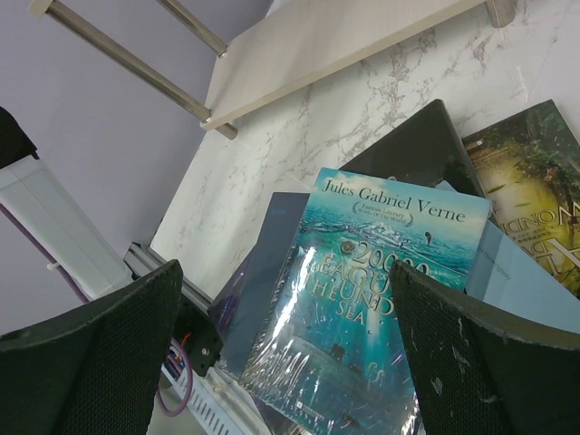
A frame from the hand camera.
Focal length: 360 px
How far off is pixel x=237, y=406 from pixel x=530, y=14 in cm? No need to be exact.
About 57 cm.
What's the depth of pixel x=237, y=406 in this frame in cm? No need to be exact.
About 45 cm.
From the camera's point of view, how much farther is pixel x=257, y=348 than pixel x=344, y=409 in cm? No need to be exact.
About 5 cm.
